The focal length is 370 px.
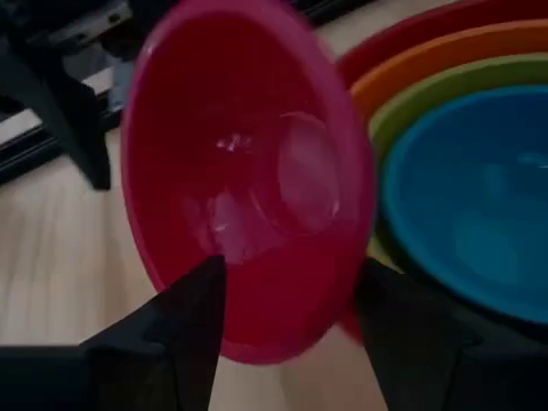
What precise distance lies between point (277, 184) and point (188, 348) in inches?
3.72

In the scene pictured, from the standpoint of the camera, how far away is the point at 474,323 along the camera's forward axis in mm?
67

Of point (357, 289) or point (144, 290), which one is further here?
point (144, 290)

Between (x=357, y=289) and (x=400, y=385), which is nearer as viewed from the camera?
(x=400, y=385)

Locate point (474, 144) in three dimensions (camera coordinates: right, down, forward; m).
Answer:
(0.128, -0.039, 0.239)

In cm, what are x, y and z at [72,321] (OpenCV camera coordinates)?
(-18.7, 10.7, 33.3)

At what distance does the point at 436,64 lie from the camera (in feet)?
0.813

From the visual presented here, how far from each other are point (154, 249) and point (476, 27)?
0.776ft

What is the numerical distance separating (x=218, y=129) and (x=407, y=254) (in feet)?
0.370

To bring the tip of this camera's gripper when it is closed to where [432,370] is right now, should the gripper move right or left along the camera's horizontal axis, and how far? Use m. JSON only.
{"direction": "right", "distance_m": 0.022}

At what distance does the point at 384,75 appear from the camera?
0.244 metres

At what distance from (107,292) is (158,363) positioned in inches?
12.87

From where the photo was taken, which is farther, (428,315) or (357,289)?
(357,289)

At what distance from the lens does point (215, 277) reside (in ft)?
0.284

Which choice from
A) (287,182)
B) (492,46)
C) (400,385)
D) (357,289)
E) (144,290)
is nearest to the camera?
(400,385)

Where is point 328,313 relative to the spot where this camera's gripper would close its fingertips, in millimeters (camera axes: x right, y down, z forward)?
(7, 8, -14)

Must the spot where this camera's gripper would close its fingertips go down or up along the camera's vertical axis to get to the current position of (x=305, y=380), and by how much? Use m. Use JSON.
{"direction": "down", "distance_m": 0.097}

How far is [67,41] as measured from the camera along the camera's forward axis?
18.6cm

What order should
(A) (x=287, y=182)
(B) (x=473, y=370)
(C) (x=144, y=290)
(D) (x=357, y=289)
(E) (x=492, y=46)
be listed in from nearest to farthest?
(B) (x=473, y=370) → (D) (x=357, y=289) → (A) (x=287, y=182) → (E) (x=492, y=46) → (C) (x=144, y=290)

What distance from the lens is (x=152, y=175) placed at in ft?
0.502

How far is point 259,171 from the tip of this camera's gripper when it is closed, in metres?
0.059

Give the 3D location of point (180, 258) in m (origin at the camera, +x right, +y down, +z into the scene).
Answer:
(-0.039, 0.022, 0.151)

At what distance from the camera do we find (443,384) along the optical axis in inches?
2.54

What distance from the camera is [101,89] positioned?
0.541m

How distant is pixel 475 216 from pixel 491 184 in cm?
2.4

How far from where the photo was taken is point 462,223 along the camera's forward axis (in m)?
0.232

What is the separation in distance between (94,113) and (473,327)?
18.9 centimetres
